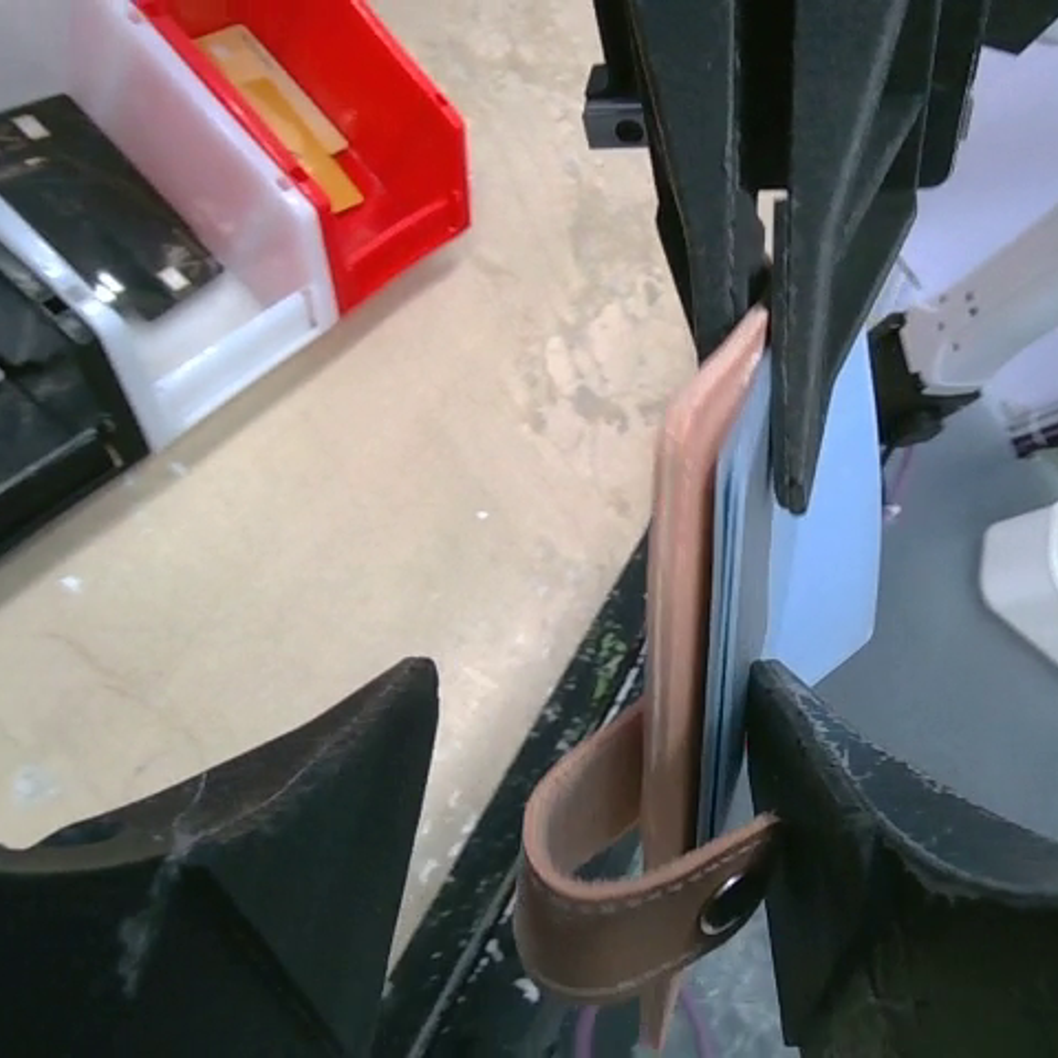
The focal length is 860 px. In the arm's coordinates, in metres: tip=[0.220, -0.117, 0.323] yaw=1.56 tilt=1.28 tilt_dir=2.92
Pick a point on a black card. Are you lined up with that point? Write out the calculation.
Black card: at (54, 164)
Spot straight below the gripper: (594, 680)
Error right in the picture ≈ -0.127 m
Error up in the picture ≈ 0.286 m
Picture right, in the arm's axes = (cos(yaw), sin(yaw)) = (cos(1.56), sin(1.56)) = (0.011, 1.000)
Picture up, in the arm's axes = (-sin(yaw), cos(yaw)) = (-1.000, 0.011)
Move = error right × picture right + error up × picture up = -0.127 × (0.011, 1.000) + 0.286 × (-1.000, 0.011) = (-0.287, -0.124) m
Target = tip + move = (0.220, -0.117) + (-0.287, -0.124) = (-0.067, -0.241) m
Length of the move = √((-0.287)² + (-0.124)²) = 0.313 m
Lined up (within 0.02 m)? 0.313 ≥ 0.02, so no
